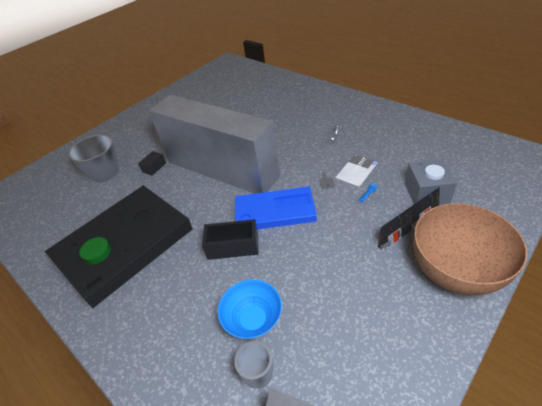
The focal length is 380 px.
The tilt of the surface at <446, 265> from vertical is 90 degrees.
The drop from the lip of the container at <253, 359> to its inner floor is 4.0 centimeters.
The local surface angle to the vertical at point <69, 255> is 90 degrees.
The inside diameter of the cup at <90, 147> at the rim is 8.5 centimeters.
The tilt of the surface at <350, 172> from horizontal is 0 degrees.
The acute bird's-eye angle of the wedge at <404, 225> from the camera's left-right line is 35 degrees.
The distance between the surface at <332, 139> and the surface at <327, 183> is 13.3 centimeters.
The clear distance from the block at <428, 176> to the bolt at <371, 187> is 5.6 centimeters.
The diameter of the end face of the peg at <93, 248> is 4.8 centimeters.
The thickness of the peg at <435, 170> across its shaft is 3.2 centimeters.
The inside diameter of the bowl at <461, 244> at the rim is 14.3 centimeters.
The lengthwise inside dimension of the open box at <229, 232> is 7.9 centimeters.
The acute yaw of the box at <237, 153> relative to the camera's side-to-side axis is 32 degrees.
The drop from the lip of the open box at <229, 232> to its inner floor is 3.5 centimeters.
